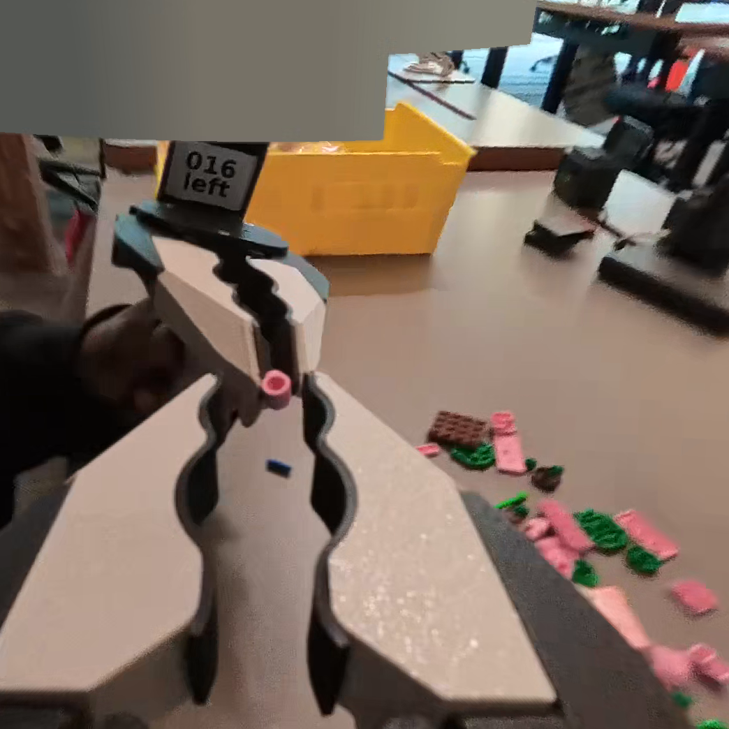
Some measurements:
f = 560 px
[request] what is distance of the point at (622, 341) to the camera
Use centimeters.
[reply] That's 52.6 centimeters.
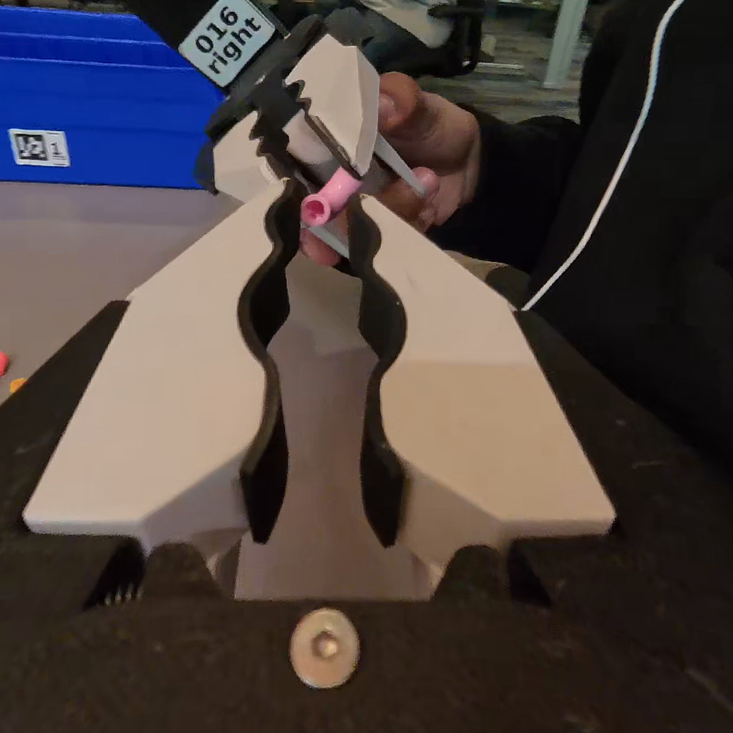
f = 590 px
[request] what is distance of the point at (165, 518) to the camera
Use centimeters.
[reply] That's 6.8 centimeters.
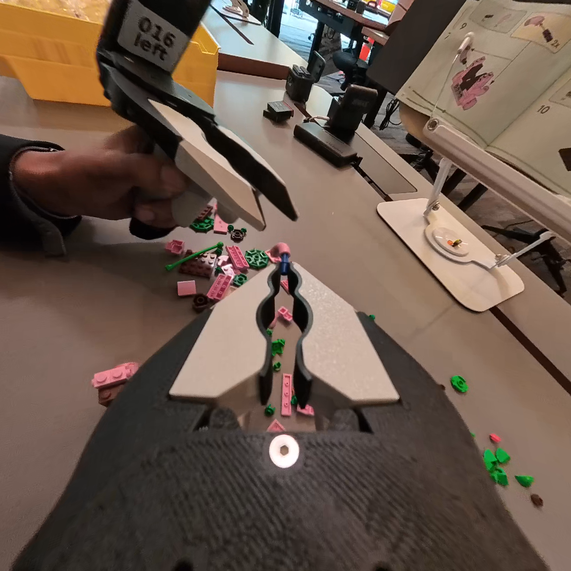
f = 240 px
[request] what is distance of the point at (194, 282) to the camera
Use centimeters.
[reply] That's 23.9 centimeters.
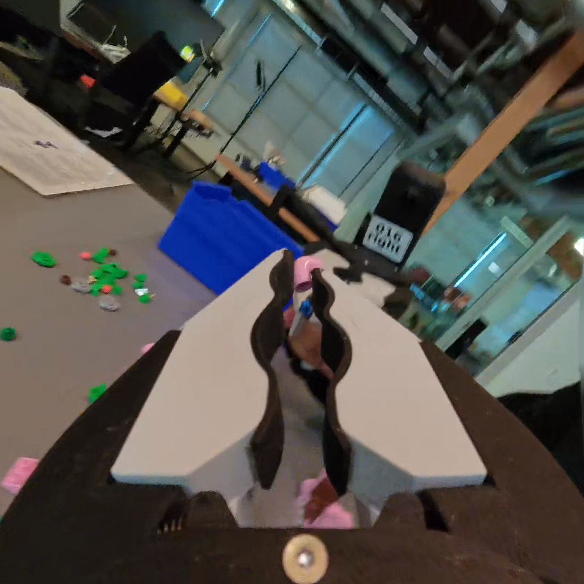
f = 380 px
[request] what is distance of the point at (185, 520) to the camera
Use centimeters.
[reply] That's 6.0 centimeters.
